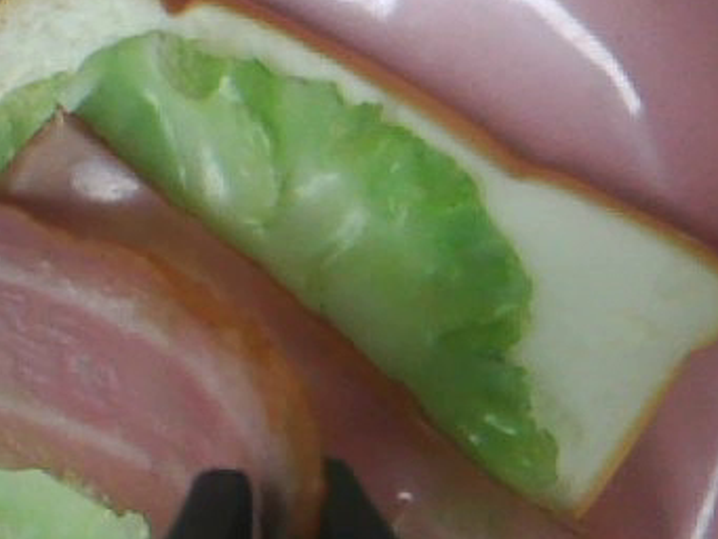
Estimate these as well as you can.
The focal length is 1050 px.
Q: how far between the lettuce near column 318, row 205 and point column 569, row 85
Use cm. Answer in JSON.
A: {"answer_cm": 4.6}
Q: how far between point column 687, row 468 and point column 20, row 411
Use cm. Answer in JSON.
A: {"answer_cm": 10.9}
Q: Distance from point column 344, row 401 to point column 670, row 504? Use cm. Answer in JSON.
A: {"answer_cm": 6.1}
Q: Tell me how far into the scene point column 173, row 504 sits, measured from the camera. Use cm. Answer in JSON.
A: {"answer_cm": 14.5}
Q: Let me know the depth of the lettuce near column 318, row 205. Use cm. Answer in JSON.
A: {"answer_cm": 16.3}
Q: Work out how far point column 641, row 474 is from the camera's viewpoint. Use cm. Answer in JSON.
A: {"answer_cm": 18.3}
